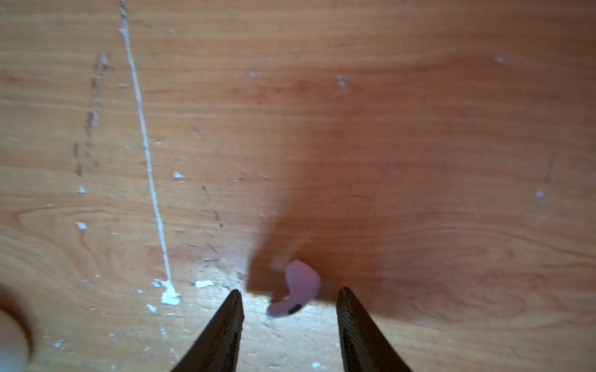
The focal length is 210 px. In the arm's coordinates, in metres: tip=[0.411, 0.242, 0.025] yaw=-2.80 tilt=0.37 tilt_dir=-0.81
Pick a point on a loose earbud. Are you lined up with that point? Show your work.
Loose earbud: at (302, 283)
Going straight down, the gripper lands at: (289, 294)
Error right in the picture: about 0.006 m
Error up in the picture: about 0.005 m
Picture right, in the arm's axes = (cos(yaw), sin(yaw)) = (cos(-2.80), sin(-2.80)) = (-0.942, -0.335)
Picture up, in the arm's axes = (-sin(yaw), cos(yaw)) = (0.335, -0.942)
Move = error right * picture right + error up * picture up = 0.006 * (-0.942, -0.335) + 0.005 * (0.335, -0.942) = (-0.004, -0.007) m
Target = tip + move = (0.411, 0.242) + (-0.004, -0.007) = (0.407, 0.235) m
Length of the move = sqrt((-0.004)^2 + (-0.007)^2) = 0.008 m
Lined up (within 0.02 m)? 0.008 < 0.02, so yes
